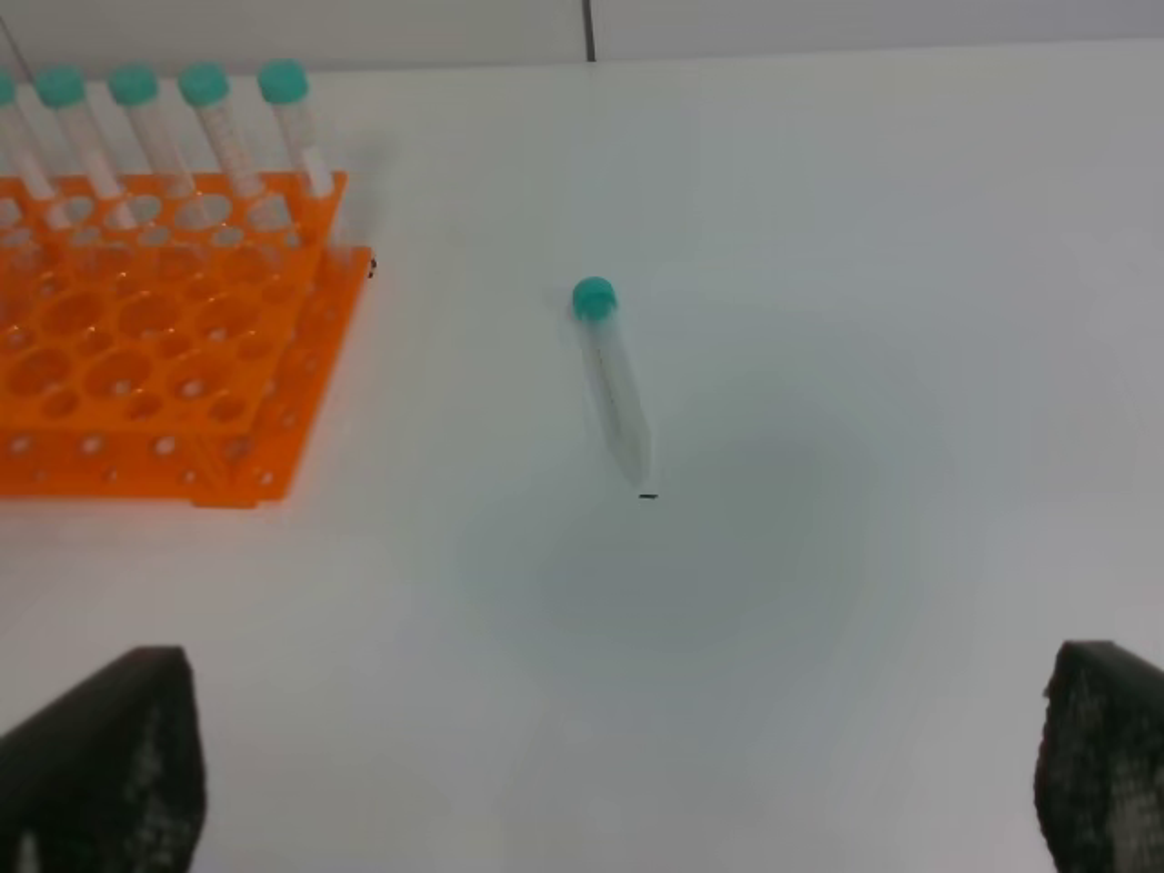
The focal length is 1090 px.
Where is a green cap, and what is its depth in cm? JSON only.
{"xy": [280, 77], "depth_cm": 50.2}
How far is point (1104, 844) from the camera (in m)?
0.108
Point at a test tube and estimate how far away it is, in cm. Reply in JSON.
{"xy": [62, 82], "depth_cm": 50.6}
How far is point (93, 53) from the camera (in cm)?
74.4
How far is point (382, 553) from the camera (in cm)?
45.9
